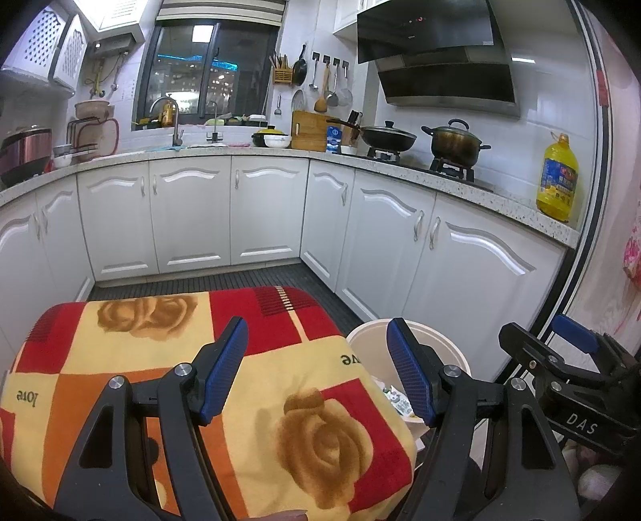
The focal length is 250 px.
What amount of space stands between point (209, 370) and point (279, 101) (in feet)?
6.63

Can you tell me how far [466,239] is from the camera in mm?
629

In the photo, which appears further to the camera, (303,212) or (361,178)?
(303,212)

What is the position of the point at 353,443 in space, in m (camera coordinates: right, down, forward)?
(0.039, 0.192, 0.207)

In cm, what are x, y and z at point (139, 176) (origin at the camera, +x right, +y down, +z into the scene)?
(-91.8, -44.0, 97.7)

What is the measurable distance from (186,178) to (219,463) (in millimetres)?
1287

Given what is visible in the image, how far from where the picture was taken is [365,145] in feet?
4.96

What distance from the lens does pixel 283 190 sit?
1.42 m

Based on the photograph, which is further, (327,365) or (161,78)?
(161,78)

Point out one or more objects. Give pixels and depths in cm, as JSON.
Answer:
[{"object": "blanket", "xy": [160, 348], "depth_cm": 27.9}]

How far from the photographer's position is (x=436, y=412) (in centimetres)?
6.1

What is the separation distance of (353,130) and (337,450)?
1.73 metres

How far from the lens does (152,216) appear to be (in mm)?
1106

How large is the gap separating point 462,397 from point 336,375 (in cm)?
25.8

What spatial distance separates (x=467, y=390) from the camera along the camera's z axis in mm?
63

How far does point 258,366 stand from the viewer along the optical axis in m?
0.29

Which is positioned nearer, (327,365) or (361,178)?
(327,365)

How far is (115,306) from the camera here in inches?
12.96
